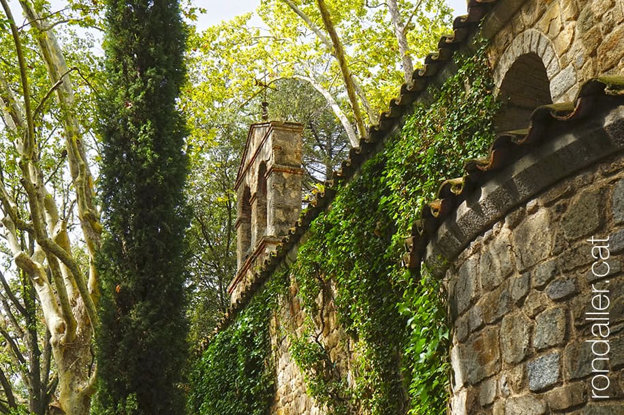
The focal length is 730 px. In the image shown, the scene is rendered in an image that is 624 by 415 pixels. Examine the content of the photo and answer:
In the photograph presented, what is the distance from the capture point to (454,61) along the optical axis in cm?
561

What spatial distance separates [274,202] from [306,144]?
600 inches

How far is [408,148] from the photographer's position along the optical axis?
19.5 ft

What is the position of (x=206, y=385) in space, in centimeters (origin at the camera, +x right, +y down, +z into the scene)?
(-159, 268, 1105)

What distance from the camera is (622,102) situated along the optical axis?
10.3 feet

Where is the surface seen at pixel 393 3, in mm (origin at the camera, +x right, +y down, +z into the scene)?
(1367, -3419, 12312)

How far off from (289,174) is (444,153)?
5.82 m

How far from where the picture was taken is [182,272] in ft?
27.4

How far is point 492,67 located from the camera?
521 centimetres

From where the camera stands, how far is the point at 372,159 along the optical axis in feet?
21.8

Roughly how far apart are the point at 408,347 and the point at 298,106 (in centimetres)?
2054

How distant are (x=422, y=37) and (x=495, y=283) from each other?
1418cm

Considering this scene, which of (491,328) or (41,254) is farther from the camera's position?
(41,254)

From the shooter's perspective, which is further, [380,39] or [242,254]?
[380,39]

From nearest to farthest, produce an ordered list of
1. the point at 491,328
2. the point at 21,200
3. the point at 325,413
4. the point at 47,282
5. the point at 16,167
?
the point at 491,328 < the point at 325,413 < the point at 47,282 < the point at 16,167 < the point at 21,200

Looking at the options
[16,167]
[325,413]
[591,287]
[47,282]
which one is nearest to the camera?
[591,287]

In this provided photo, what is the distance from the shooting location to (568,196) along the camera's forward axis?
134 inches

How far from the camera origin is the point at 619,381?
3.02 metres

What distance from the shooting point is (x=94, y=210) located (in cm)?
1135

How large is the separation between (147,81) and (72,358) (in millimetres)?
4202

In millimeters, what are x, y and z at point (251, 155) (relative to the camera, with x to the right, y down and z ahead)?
(-1025, -880, 12469)

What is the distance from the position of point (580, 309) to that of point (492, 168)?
2.96ft

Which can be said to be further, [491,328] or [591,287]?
[491,328]
